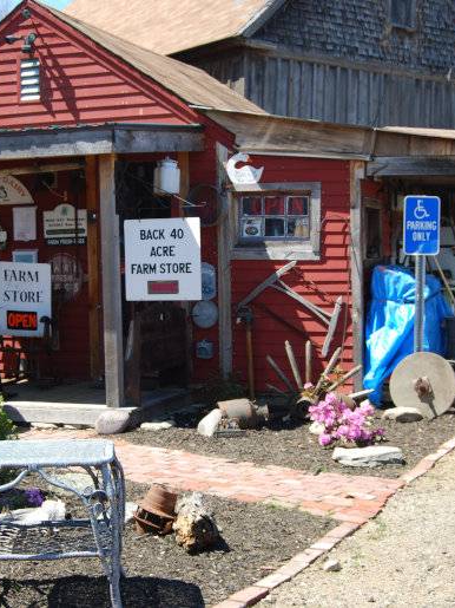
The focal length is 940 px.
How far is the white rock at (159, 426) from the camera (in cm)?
947.7
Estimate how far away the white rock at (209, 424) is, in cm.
918.8
